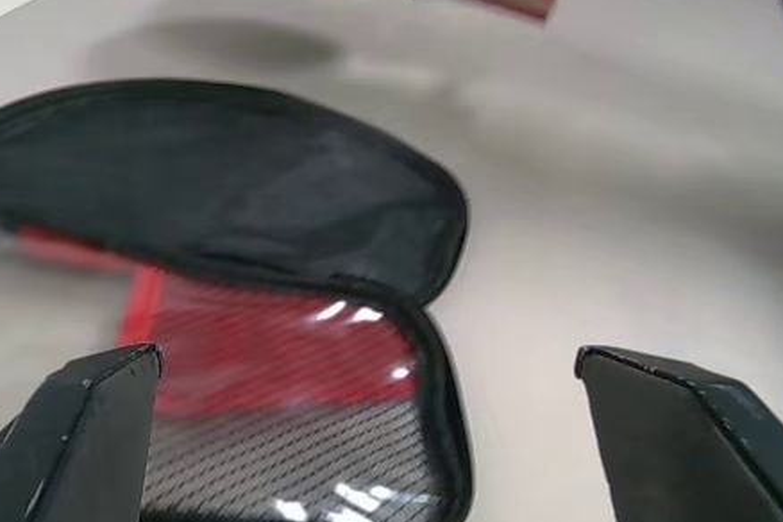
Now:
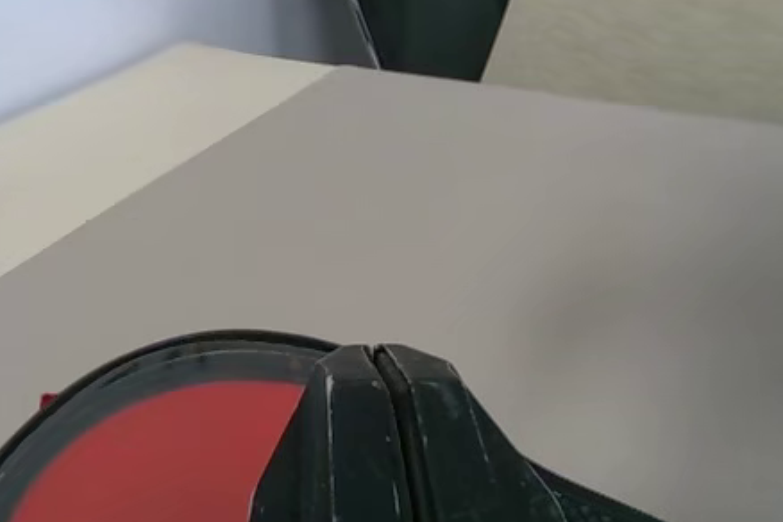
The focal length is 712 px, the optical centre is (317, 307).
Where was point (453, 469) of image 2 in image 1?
on the gripper
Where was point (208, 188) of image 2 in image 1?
[77, 15]
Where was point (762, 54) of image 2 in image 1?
out of view
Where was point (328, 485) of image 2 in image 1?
on the gripper
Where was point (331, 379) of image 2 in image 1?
on the gripper
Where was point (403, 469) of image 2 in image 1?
on the gripper
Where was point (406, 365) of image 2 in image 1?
on the gripper
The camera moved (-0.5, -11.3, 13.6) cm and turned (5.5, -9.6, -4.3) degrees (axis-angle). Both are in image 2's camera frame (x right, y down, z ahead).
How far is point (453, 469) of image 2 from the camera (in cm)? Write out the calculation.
Same point in image 1: it moves with the camera, so can't triangulate
Depth ≈ 6.5 cm
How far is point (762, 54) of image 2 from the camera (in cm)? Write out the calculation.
Same point in image 1: out of view, so can't triangulate
Depth ≈ 63.2 cm
